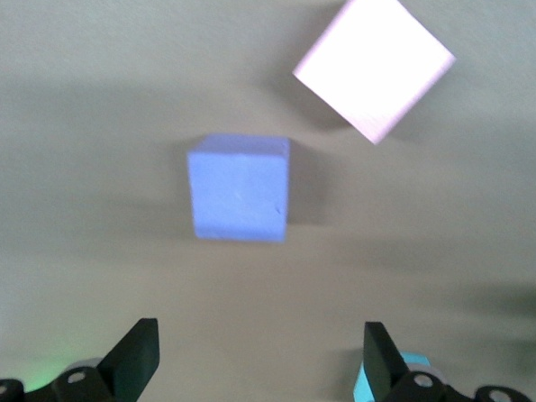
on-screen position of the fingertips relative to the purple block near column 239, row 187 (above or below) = below
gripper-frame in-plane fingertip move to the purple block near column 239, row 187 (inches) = left 0.7 / up 2.7
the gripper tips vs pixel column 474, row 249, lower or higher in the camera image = lower
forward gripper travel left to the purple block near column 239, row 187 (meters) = 0.061
